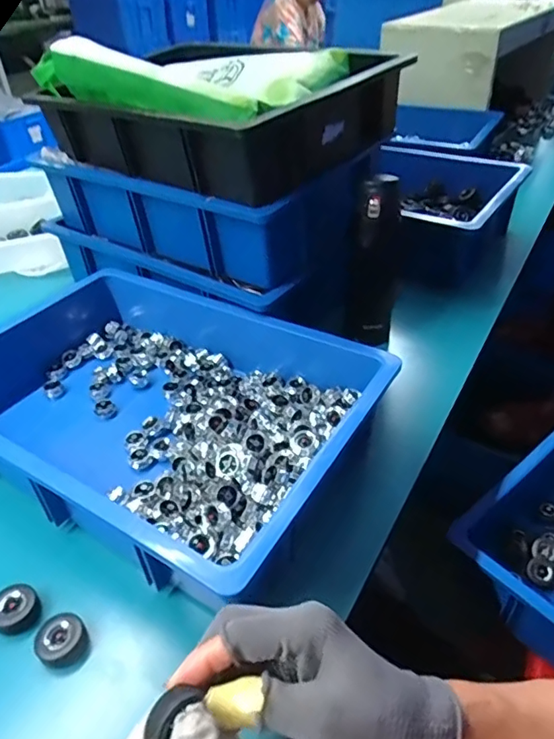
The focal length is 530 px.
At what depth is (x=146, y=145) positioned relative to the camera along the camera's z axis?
60.1 cm

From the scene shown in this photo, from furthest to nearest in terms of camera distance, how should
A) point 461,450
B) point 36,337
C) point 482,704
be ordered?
point 461,450, point 36,337, point 482,704

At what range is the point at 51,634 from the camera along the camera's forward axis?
1.373ft

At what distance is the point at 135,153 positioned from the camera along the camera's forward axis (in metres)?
0.625

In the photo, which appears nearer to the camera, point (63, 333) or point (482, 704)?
point (482, 704)

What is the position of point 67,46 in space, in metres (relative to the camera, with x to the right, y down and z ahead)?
(-0.235, -0.363, 0.595)

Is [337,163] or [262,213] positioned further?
[337,163]

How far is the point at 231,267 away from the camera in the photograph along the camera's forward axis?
0.647 m

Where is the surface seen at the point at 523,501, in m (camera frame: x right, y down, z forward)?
(0.380, 0.203, 0.814)

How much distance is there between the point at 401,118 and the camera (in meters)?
1.308

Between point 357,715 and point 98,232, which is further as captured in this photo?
point 98,232

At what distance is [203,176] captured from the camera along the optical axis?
1.871ft

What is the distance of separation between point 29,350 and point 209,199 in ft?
1.003

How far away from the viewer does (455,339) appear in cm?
83.9

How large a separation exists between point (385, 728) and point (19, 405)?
52.6 centimetres

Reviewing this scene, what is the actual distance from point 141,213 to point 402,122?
89.8 cm

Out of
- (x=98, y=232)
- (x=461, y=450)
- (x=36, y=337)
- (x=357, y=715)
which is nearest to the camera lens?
(x=357, y=715)

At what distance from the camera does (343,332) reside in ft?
2.623

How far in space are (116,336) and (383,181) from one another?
1.331ft

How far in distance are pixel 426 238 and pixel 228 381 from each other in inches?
14.10

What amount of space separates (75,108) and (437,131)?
91.7 centimetres

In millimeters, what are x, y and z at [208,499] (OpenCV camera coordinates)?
(-60, 114, 464)

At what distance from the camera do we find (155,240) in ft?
2.331
